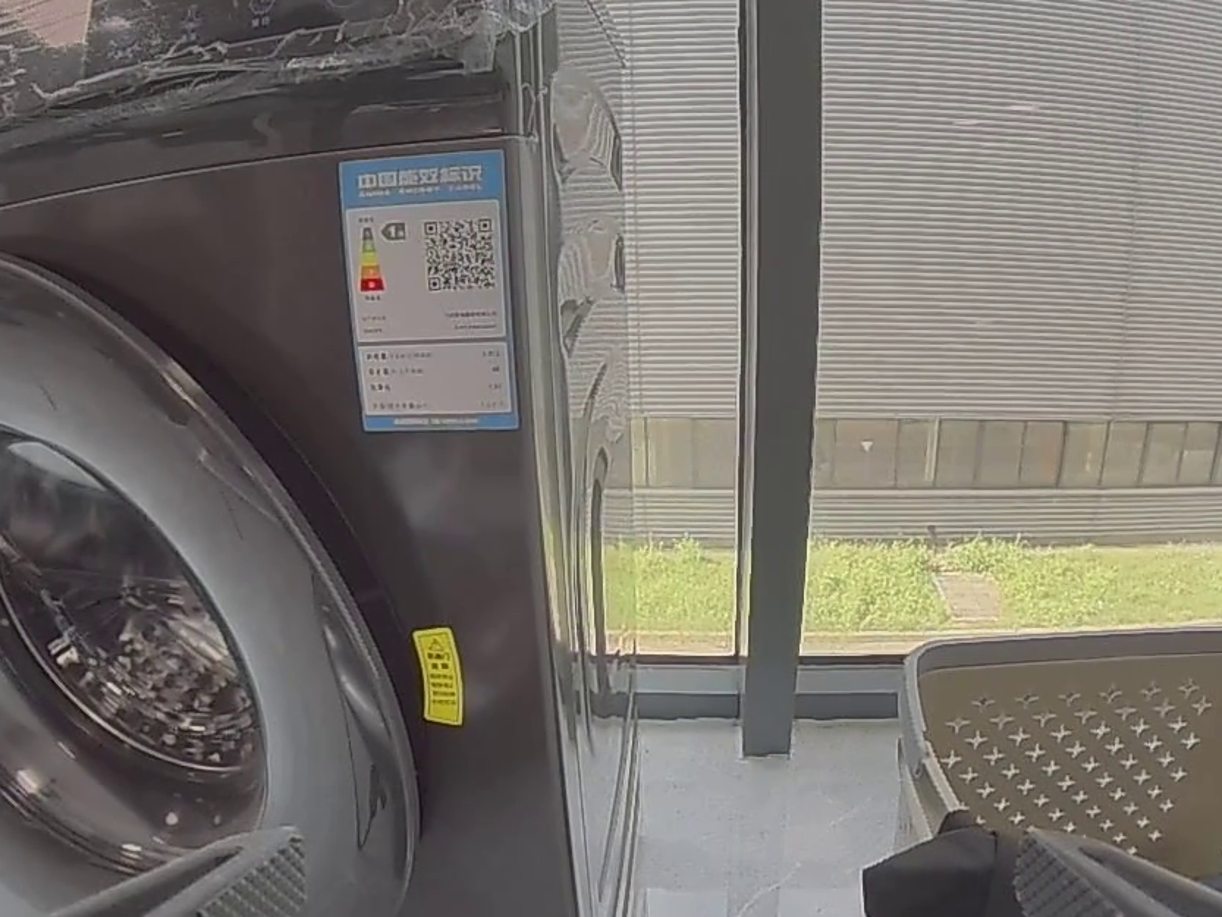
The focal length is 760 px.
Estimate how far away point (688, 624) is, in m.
1.071
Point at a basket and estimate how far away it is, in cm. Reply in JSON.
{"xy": [1172, 750], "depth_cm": 59.9}
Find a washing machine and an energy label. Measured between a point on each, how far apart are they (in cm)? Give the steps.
Washing machine: pixel (185, 280), depth ≈ 29.5 cm
Energy label: pixel (429, 311), depth ≈ 29.4 cm
Difference in the image plane ≈ 11.4 cm
Depth difference = 29.5 − 29.4 = 0.1 cm
Total distance = √(difference in the image plane² + depth difference²) = √(11.4² + 0.1²) = 11.4 cm
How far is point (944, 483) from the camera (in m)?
0.997
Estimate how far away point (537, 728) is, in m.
0.356
